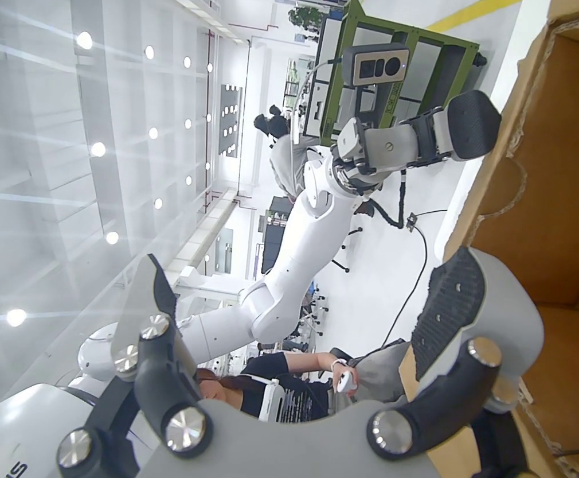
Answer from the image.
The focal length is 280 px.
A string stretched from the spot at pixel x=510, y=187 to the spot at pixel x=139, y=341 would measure 27.2 cm.
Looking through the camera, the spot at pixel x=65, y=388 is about 37.4 cm away.
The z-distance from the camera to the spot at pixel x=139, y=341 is 8.2 cm.
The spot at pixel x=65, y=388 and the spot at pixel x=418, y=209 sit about 198.8 cm from each other.
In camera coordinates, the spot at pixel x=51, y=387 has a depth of 35.7 cm.
